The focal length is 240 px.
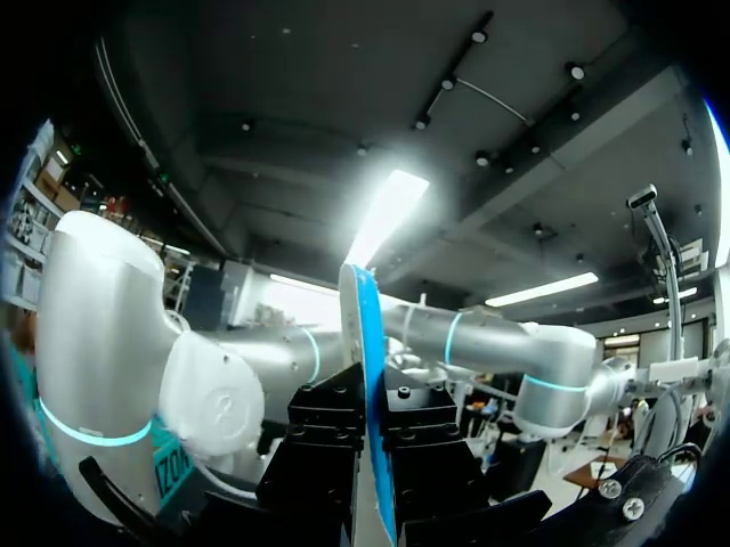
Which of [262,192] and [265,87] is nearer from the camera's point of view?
[265,87]

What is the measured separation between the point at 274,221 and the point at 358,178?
67.50 inches

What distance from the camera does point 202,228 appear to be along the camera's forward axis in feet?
9.954

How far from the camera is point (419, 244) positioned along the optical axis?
3113 mm

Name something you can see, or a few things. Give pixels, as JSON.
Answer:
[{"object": "insole", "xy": [371, 343]}]

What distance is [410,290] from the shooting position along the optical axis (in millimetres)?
4648

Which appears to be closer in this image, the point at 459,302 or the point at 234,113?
the point at 234,113

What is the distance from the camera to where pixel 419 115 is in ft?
4.931

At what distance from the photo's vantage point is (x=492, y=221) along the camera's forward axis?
2480 millimetres

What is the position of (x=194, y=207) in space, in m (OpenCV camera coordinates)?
(-2.520, -1.025, 2.628)

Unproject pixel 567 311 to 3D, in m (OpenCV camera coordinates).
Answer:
(4.097, 0.663, 3.802)

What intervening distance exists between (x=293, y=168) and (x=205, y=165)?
1308mm

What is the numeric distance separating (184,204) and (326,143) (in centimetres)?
224.2

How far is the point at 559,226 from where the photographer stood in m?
2.115

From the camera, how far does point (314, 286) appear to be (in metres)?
4.691

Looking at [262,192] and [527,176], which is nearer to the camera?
[527,176]

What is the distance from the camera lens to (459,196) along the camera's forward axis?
2.227m

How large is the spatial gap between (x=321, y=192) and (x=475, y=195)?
64.23 inches
